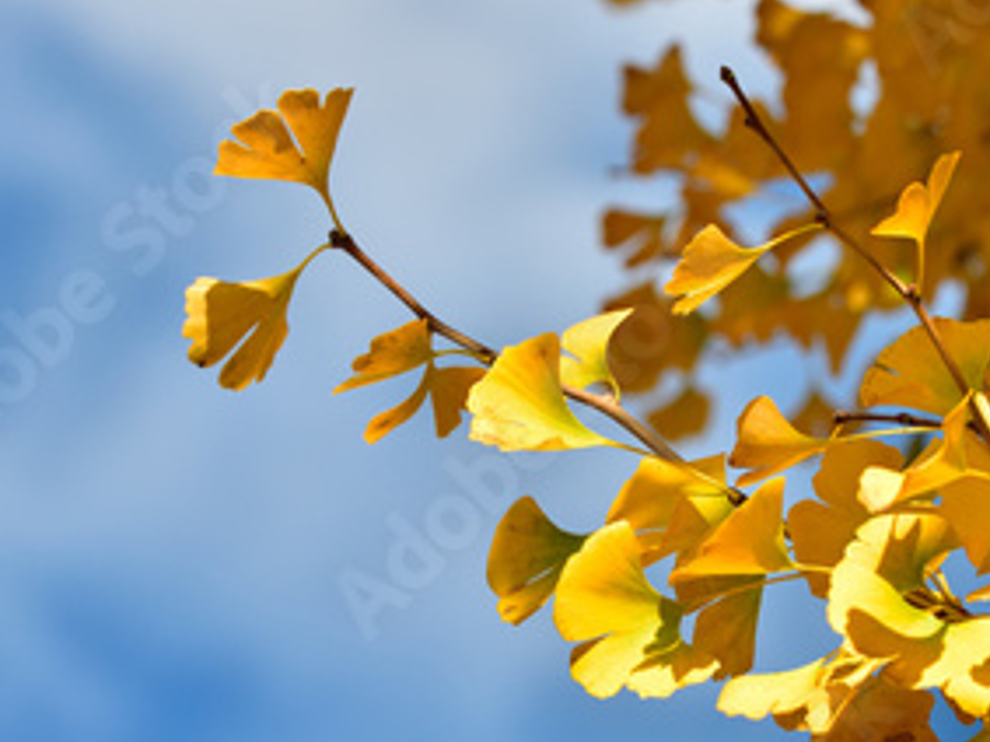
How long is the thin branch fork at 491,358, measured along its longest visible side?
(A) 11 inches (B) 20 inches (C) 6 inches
C
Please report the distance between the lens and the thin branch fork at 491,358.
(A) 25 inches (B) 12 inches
A
